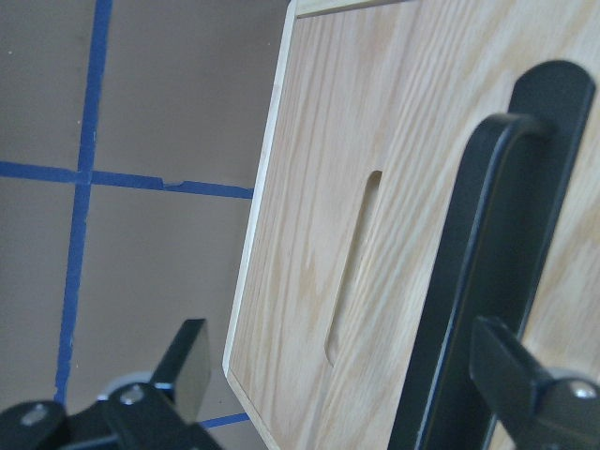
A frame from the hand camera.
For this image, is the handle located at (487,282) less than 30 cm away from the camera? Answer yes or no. Yes.
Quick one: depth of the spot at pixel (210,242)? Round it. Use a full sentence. The z-distance from the camera to the spot at pixel (210,242) is 37 cm.
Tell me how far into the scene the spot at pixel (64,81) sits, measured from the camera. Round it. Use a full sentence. The camera is separated from the spot at pixel (64,81) by 28 cm.
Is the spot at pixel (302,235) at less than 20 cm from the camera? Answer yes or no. No.
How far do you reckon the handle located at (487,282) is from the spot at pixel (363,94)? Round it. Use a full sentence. Taking depth into account, the handle located at (487,282) and the spot at pixel (363,94) are 13 cm apart.
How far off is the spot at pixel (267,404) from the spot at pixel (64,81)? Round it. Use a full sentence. The vector from the spot at pixel (64,81) to the spot at pixel (267,404) has a length of 27 cm.
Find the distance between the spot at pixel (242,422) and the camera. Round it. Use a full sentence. The distance between the lens and the spot at pixel (242,422) is 45 cm.
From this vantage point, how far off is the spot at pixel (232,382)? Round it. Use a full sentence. In this image, the depth of the spot at pixel (232,382) is roughly 39 cm.
